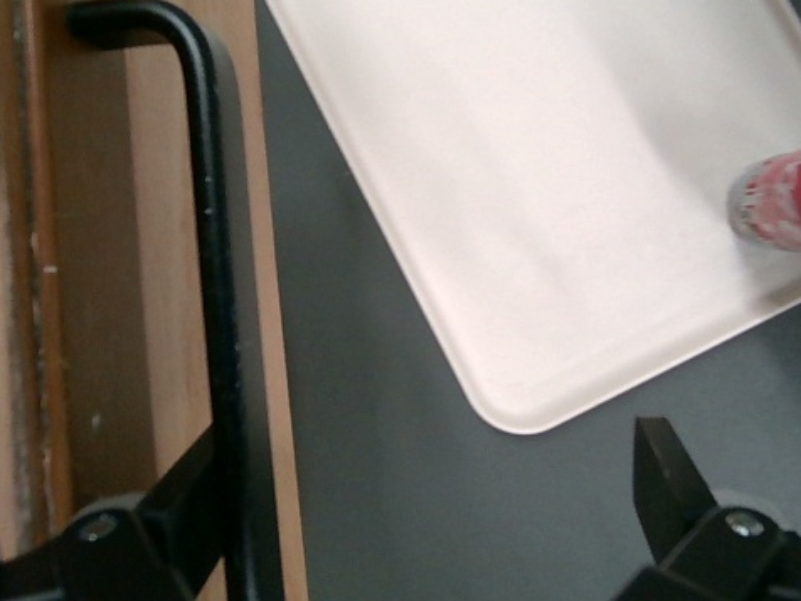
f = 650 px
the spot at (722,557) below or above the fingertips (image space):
below
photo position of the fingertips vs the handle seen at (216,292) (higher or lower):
lower
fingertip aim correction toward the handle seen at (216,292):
left: 0.04 m, then up: 0.04 m
